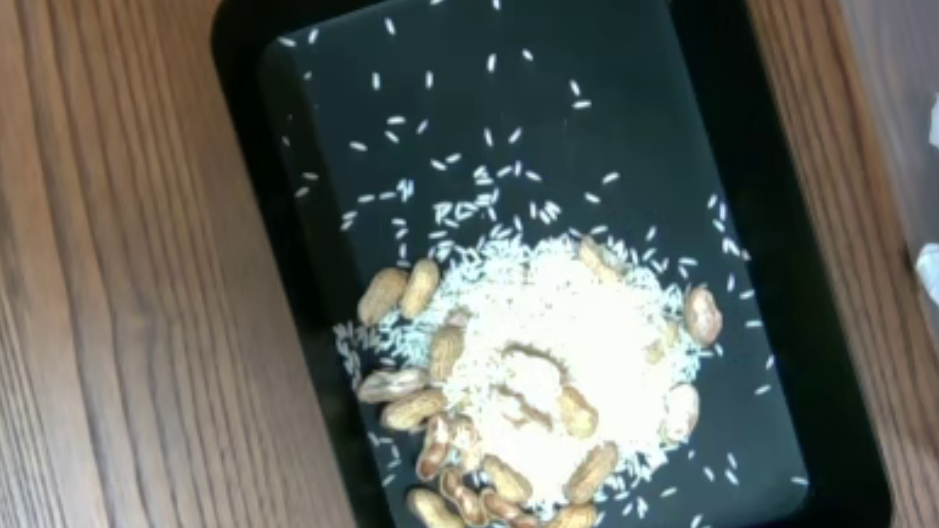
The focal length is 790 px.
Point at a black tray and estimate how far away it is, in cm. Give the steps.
Pixel: (626, 10)
Endpoints: (303, 344), (799, 195)
Size in pixels = √((799 - 303)² + (344 - 195)²) = 518 px
Actual size ≈ 19.4 cm
Depth = focal length · actual size / size in pixels = 790 · 19.4 / 518 = 29.6 cm
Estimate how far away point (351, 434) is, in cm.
32.6
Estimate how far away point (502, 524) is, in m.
0.32
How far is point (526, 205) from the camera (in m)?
0.32
